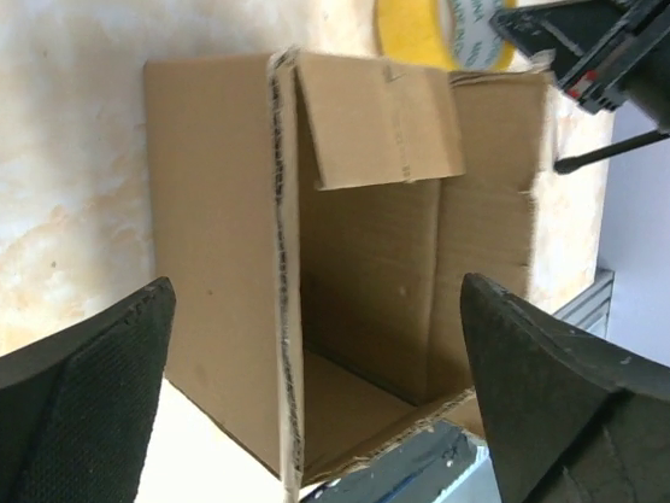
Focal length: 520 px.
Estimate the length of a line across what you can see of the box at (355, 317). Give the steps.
Physical size ≈ 16.1 cm
Opposite edges: (345, 57), (361, 466)
Size in the image = sqrt((361 - 345)^2 + (466 - 57)^2) = 409 px
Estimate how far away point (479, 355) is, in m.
0.13
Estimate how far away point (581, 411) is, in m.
0.08
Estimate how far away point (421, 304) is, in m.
0.27
